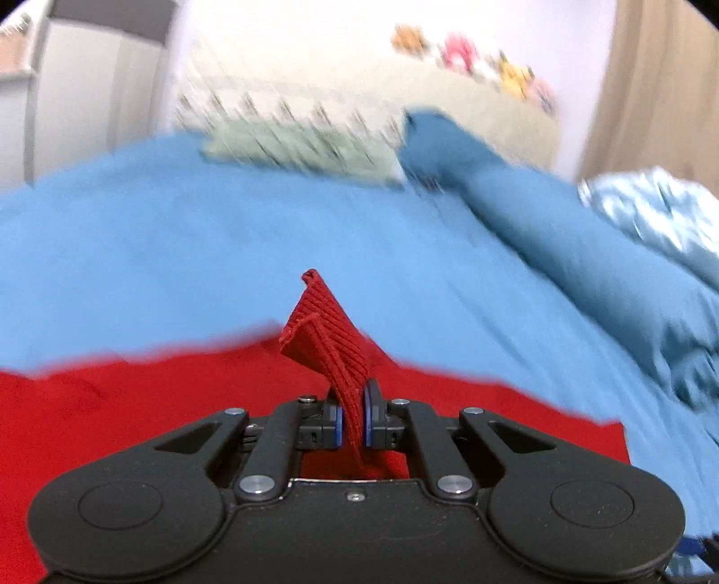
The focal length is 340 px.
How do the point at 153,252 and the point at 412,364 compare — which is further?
the point at 153,252

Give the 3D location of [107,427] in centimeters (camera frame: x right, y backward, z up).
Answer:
(-15.4, -15.4, -7.2)

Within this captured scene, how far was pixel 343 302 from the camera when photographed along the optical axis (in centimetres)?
36.4

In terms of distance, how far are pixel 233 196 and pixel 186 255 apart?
27.3 cm

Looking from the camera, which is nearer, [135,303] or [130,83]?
[135,303]

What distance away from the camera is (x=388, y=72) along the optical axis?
113.9 centimetres

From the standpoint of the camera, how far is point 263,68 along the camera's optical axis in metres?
1.061

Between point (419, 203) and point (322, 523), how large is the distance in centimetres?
92.3

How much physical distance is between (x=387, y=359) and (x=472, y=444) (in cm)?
19.6

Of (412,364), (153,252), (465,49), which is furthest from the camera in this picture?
(465,49)

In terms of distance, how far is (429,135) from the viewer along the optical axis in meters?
1.183

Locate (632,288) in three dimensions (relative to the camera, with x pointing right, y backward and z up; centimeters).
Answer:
(44.3, -40.7, 3.6)

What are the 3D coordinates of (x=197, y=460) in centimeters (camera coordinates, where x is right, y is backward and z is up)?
(-3.8, -6.6, -3.5)

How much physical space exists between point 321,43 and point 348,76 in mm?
196

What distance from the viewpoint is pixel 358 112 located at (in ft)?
3.926

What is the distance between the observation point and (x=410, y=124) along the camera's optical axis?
47.88 inches

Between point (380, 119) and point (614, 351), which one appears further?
point (380, 119)

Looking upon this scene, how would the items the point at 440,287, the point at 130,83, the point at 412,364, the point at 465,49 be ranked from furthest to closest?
the point at 465,49 → the point at 130,83 → the point at 440,287 → the point at 412,364

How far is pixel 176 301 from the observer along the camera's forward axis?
0.288m

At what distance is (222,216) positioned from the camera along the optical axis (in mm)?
490

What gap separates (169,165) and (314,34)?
0.903 meters

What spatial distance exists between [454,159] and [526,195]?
52.8 centimetres

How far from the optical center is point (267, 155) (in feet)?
2.937
